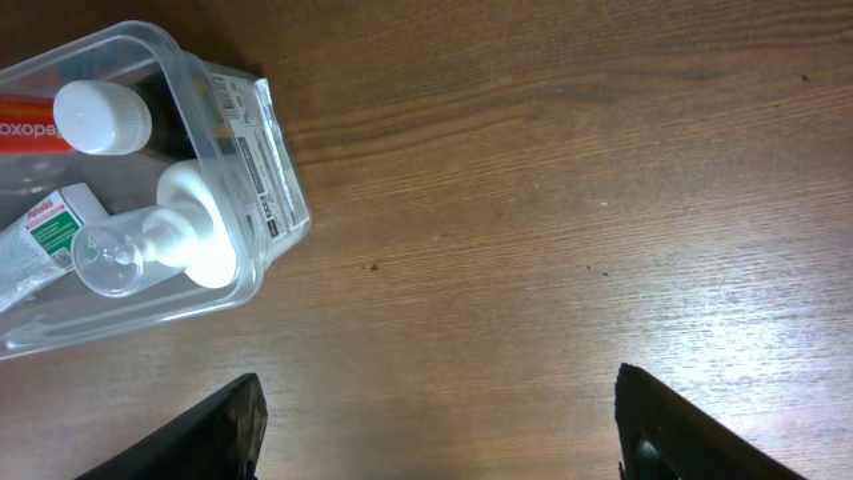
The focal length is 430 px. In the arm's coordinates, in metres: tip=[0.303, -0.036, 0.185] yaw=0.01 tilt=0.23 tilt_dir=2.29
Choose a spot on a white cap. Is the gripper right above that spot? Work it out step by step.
White cap: pixel (101, 115)
Where the gripper would land: (469, 217)
Gap right in the image ≈ -0.145 m
Gap up in the image ≈ 0.062 m
Image right, in the arm's axes = (cos(yaw), sin(yaw)) = (cos(0.01), sin(0.01)) = (1.000, 0.010)
Image up, in the arm's axes = (-sin(yaw), cos(yaw)) = (-0.010, 1.000)
Move = gap right · image right + gap up · image up = -0.145 · (1.000, 0.010) + 0.062 · (-0.010, 1.000) = (-0.146, 0.061) m
Target = tip + move = (0.303, -0.036) + (-0.146, 0.061) = (0.157, 0.025) m
Length of the move = √((-0.146)² + 0.061²) = 0.158 m
Lined up (within 0.02 m)? 0.158 ≥ 0.02, so no
